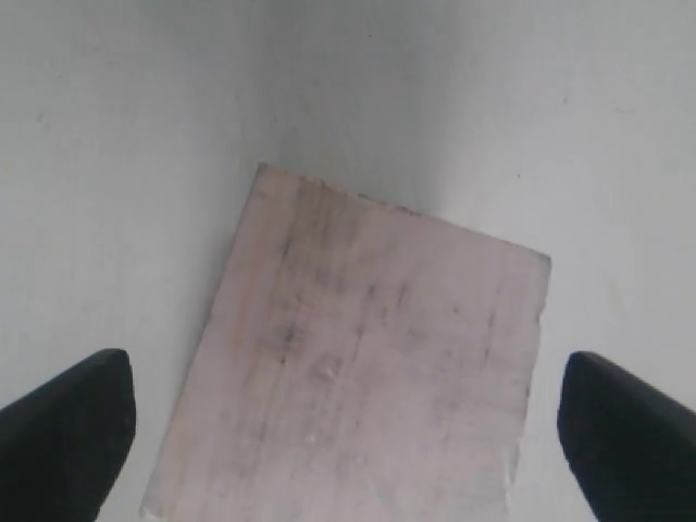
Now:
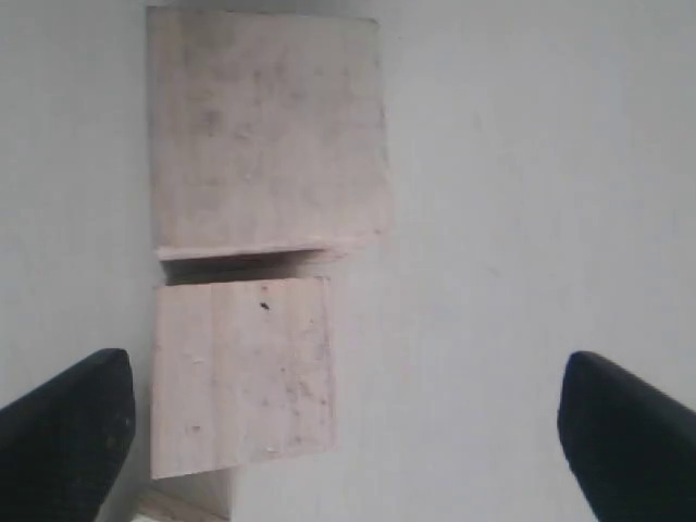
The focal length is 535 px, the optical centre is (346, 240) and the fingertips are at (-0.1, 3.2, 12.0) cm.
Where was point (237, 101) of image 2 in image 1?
[333, 321]
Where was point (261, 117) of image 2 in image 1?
[357, 354]
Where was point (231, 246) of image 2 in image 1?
out of view
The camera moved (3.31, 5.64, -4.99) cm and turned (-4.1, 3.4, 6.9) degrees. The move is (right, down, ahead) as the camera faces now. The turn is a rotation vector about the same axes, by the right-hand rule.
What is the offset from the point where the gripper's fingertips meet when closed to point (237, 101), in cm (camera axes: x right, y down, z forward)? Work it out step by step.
Same point in image 1: (333, 321)
Lens distortion: small
With the camera's turn undone = (333, 321) rotated by (4.1, -3.4, -6.9) degrees = (309, 285)
Disparity in y = 285 - 101 = 184 px
Pixels from centre = 285 - 240 = 45 px
Depth = (focal length * move down - pixels from centre * move ahead) / disparity = (535 * 5.64 - 45 * (-4.99)) / 184 = (3017.4 - (-224.55)) / 184 = 3241.95 / 184 = 17.6 cm
Right of the camera = (x - centre x) * depth / focal length = (237 - 346) * 17.6 / 535 = -3.6 cm
Down from the camera = (y - centre y) * depth / focal length = (101 - 240) * 17.6 / 535 = -4.6 cm
Offset = (right, down, depth) - fingertips = (-3.6, -4.6, 17.6) - (-0.1, 3.2, 12.0) = (-3.5, -7.8, 5.6) cm
Is that point where the fingertips would close? no
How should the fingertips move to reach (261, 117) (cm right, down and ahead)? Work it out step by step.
Same point in image 1: (357, 354)
Lens distortion: small
With the camera's turn undone = (357, 354) rotated by (4.1, -3.4, -6.9) degrees = (337, 314)
Disparity in y = 314 - 117 = 197 px
Pixels from centre = 314 - 240 = 74 px
Depth = (focal length * move down - pixels from centre * move ahead) / disparity = (535 * 5.64 - 74 * (-4.99)) / 197 = (3017.4 - (-369.26)) / 197 = 3386.66 / 197 = 17.2 cm
Right of the camera = (x - centre x) * depth / focal length = (261 - 346) * 17.2 / 535 = -2.7 cm
Down from the camera = (y - centre y) * depth / focal length = (117 - 240) * 17.2 / 535 = -4.0 cm
Offset = (right, down, depth) - fingertips = (-2.7, -4.0, 17.2) - (-0.1, 3.2, 12.0) = (-2.6, -7.2, 5.2) cm
Is that point where the fingertips would close? no
